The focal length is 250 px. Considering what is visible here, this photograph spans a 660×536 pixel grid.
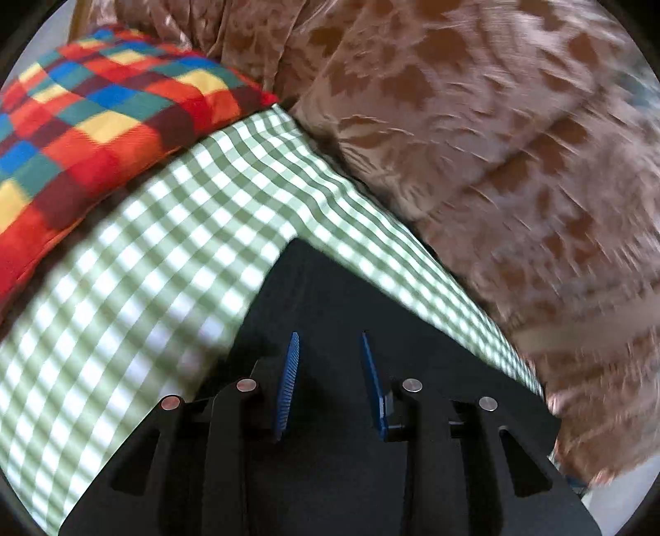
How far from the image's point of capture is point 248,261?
8.00 inches

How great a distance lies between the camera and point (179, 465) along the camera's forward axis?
45 millimetres

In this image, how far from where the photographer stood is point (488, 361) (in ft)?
1.043

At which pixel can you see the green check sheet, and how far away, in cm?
[165,256], 16.5 cm

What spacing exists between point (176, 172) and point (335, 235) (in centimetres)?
17.1

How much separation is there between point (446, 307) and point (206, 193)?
307 mm

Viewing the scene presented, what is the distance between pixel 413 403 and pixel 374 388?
0.017 meters

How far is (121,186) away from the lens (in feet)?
0.436

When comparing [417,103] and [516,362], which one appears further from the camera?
[516,362]

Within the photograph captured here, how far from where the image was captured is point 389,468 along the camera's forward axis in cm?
16.3

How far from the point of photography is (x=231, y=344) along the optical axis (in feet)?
0.551

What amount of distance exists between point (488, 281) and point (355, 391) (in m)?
0.259

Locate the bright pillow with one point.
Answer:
(95,120)

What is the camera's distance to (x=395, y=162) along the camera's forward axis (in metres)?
0.249

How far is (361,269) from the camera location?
0.857ft

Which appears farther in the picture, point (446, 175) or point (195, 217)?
point (446, 175)

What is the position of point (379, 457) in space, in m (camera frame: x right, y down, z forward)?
(0.040, 0.147, 0.165)

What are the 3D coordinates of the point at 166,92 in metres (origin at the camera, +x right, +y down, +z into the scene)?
(-0.145, -0.162, 0.145)

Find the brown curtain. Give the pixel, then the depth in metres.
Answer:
(495,124), 0.160 metres
